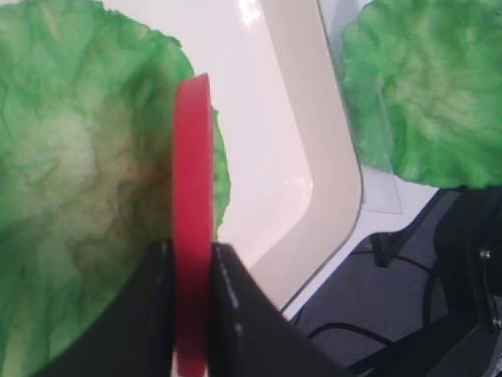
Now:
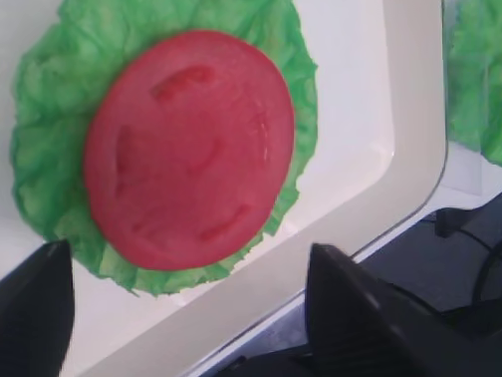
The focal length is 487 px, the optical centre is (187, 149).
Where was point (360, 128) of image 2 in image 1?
[275, 165]
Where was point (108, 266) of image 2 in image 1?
[13, 367]
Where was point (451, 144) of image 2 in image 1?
[364, 168]
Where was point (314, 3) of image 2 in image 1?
[207, 48]
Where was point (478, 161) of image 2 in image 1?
[393, 181]
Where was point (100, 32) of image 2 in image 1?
out of view
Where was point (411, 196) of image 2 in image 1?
[337, 226]
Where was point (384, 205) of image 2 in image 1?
[313, 239]
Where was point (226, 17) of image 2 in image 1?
[115, 67]
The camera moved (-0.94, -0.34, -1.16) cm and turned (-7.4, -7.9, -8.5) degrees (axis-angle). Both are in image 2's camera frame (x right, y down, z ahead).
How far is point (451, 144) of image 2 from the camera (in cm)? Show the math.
Match in image 1: (364, 168)
Lens distortion: small
With the camera's turn undone = (364, 168) rotated by (7.4, 7.9, 8.5) degrees = (444, 137)
Shift in x = 444 - 451 = -7 px, too small to triangulate
Depth ~ 28.1 cm
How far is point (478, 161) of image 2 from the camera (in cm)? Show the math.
Match in image 1: (393, 181)
Lens distortion: small
With the camera's turn undone = (393, 181) rotated by (7.4, 7.9, 8.5) degrees = (473, 156)
Shift in x = 473 - 478 = -5 px, too small to triangulate
Depth ~ 27.6 cm
